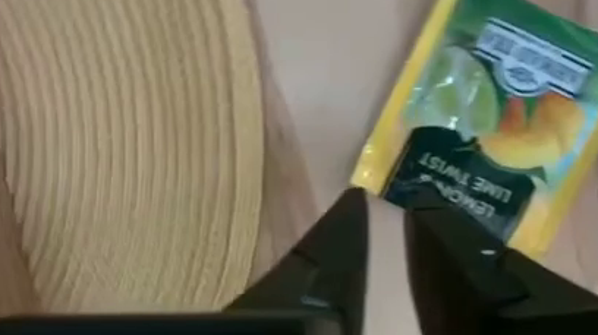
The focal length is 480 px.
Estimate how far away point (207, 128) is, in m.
0.158
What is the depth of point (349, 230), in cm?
8.2
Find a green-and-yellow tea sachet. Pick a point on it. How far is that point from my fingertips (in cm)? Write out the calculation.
Where the fingertips would meet: at (394, 213), depth ≈ 10.9 cm
Green-and-yellow tea sachet: at (518, 84), depth ≈ 14.4 cm
Forward = object depth - fingertip depth = 14.4 - 10.9 = 3.5 cm
Right of the fingertips ≈ 4.1 cm
Down from the fingertips ≈ -3.3 cm
Distance = sqrt(forward^2 + right^2 + down^2) = sqrt(3.5^2 + 4.1^2 + (-3.3)^2) = 6.3 cm
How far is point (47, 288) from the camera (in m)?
0.171
